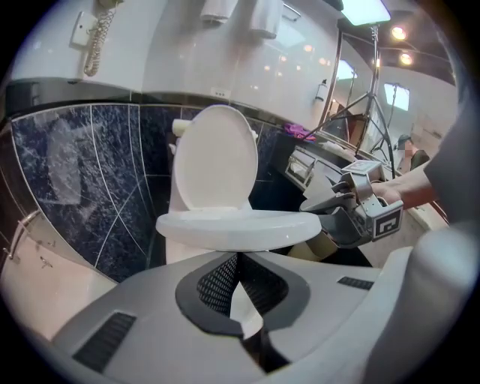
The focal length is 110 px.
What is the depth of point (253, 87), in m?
0.488
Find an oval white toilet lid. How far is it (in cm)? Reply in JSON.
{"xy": [215, 163], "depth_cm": 46.1}
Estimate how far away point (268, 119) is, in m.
0.616
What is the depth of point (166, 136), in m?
0.524
